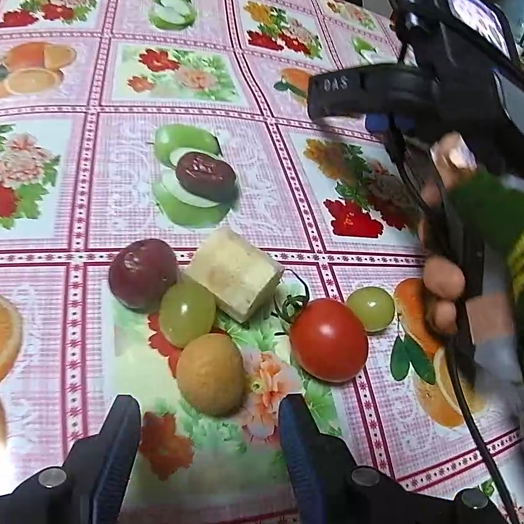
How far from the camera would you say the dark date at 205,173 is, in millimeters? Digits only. 187
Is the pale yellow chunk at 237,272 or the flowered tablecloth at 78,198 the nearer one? pale yellow chunk
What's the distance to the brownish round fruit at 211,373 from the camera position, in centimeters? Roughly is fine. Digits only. 13
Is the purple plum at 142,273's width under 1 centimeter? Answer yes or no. No
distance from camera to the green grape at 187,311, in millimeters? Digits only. 143
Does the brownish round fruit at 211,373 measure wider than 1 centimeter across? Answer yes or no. Yes
